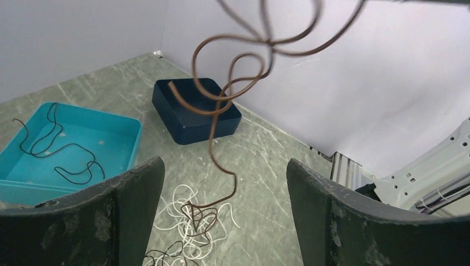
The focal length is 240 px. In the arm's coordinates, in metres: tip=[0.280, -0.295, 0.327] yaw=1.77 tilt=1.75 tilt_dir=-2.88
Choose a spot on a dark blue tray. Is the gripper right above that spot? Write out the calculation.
Dark blue tray: at (183, 127)
Spot straight below the gripper: below the image
Error right in the image ~ -0.030 m
Error up in the image ~ 0.314 m
Image right, in the arm's axes = (cos(yaw), sin(yaw)) = (cos(1.77), sin(1.77)) = (-0.198, 0.980)
Image up, in the arm's axes = (-sin(yaw), cos(yaw)) = (-0.980, -0.198)
Move = error right * image right + error up * image up = -0.030 * (-0.198, 0.980) + 0.314 * (-0.980, -0.198) = (-0.302, -0.092) m
New position = tip + move = (0.280, -0.295) + (-0.302, -0.092) = (-0.022, -0.387) m
Length of the move = sqrt((-0.302)**2 + (-0.092)**2) = 0.316 m
Lined up (within 0.02 m)? 0.316 >= 0.02, so no
